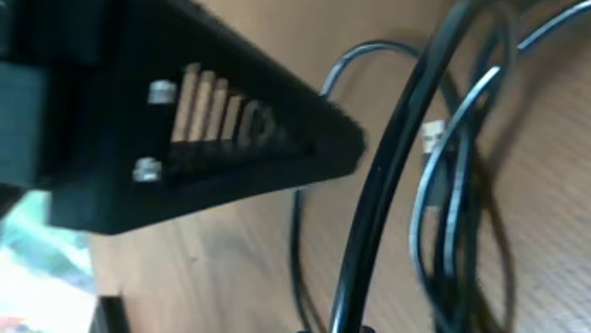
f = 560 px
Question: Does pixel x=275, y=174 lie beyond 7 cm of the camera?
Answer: yes

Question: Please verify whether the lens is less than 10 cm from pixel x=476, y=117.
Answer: no

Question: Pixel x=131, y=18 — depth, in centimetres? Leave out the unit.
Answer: 13

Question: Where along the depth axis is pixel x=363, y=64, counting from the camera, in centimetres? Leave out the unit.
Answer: 28

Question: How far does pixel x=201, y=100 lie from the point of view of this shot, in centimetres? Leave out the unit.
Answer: 15

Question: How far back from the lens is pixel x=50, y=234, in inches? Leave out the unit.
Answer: 37

